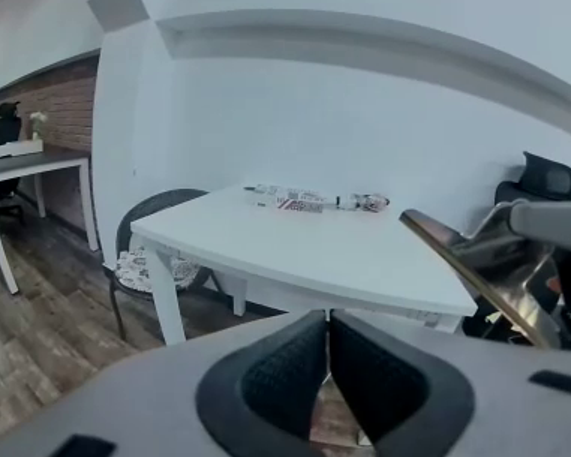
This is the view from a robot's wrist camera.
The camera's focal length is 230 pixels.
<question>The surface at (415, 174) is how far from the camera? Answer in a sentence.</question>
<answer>I'd say 82.1 cm.</answer>
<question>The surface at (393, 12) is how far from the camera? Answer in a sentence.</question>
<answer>I'd say 50.2 cm.</answer>
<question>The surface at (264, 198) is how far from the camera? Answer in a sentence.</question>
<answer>I'd say 78.1 cm.</answer>
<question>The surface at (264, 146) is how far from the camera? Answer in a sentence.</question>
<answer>I'd say 97.2 cm.</answer>
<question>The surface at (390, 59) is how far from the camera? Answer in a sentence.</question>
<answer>I'd say 68.1 cm.</answer>
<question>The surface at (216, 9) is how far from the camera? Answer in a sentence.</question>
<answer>I'd say 66.5 cm.</answer>
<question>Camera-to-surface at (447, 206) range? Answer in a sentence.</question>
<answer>It's roughly 82.5 cm from the lens.</answer>
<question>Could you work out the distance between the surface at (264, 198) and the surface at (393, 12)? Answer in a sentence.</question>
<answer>I'd say 80.6 cm.</answer>
